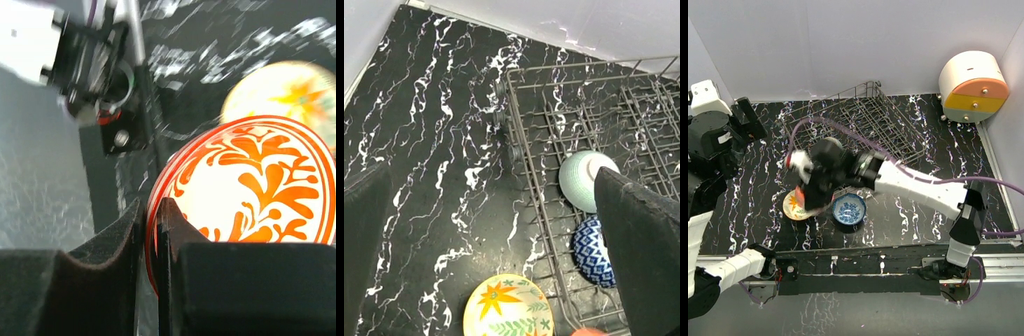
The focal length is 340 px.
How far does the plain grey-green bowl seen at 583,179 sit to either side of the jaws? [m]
right by 0.144 m
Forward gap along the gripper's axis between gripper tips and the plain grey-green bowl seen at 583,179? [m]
0.220 m
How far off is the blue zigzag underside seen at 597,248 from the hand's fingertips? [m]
0.438 m
